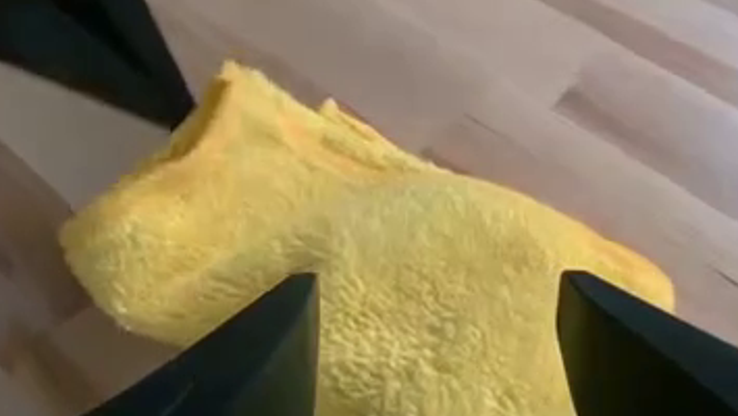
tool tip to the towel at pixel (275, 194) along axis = 63 millimeters.
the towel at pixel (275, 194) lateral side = Left.
